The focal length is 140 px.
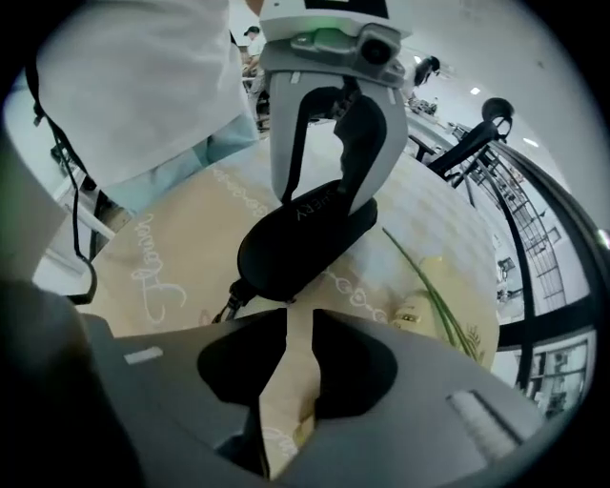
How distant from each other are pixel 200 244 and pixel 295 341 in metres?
0.143

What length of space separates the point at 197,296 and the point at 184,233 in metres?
0.083

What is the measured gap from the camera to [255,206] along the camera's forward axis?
17.6 centimetres

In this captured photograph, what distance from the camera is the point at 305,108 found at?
0.073 m

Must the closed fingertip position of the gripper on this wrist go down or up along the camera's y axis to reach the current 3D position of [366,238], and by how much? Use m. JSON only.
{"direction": "up", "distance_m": 0.054}

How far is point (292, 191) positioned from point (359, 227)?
0.072 meters

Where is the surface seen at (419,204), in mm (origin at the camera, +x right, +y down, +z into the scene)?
(218, -67, 223)

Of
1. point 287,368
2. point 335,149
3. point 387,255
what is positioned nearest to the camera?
point 287,368

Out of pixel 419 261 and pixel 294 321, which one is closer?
pixel 294 321

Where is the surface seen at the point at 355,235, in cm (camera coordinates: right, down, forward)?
(4.7, -0.4, 12.7)

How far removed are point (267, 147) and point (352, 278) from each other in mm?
276

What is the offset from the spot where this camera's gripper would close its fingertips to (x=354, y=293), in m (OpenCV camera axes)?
(0.058, 0.001, 0.030)

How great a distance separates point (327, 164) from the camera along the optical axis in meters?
0.237

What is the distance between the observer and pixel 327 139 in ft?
0.962

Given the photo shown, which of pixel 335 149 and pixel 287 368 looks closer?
pixel 287 368

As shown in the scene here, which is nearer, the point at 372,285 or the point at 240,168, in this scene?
the point at 372,285

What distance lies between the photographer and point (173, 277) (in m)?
0.121

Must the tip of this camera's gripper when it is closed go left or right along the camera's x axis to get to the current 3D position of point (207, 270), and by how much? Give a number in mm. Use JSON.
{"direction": "left", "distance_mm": 93}

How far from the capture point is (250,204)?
6.94 inches

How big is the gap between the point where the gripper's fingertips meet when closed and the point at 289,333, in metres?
0.030

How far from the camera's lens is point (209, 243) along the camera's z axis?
0.145 m

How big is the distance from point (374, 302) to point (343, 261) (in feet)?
0.177

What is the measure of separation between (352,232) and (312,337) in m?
0.101

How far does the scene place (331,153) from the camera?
25.9 centimetres

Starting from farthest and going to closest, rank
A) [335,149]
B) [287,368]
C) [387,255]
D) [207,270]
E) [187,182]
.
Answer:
[335,149], [187,182], [387,255], [207,270], [287,368]

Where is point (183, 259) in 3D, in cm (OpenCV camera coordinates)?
(-13.4, 2.2, 13.2)

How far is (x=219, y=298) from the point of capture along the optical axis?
0.394 ft
